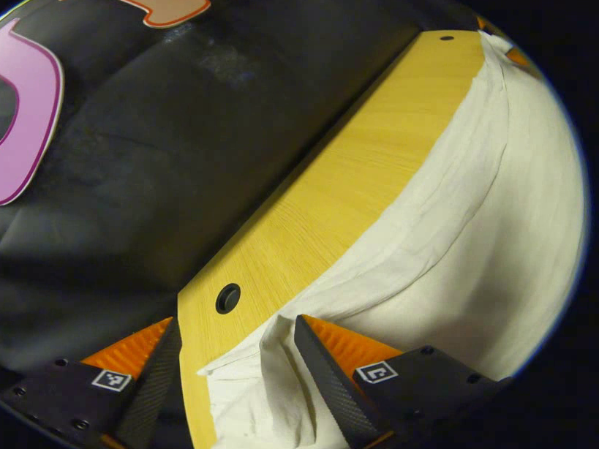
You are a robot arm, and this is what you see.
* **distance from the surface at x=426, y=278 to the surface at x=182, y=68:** 399 mm
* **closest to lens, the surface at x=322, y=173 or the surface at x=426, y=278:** the surface at x=426, y=278
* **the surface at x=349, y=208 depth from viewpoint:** 298 mm
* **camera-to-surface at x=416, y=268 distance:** 175 mm
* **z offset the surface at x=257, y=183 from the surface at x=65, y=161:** 223 mm
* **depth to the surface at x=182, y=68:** 230 mm
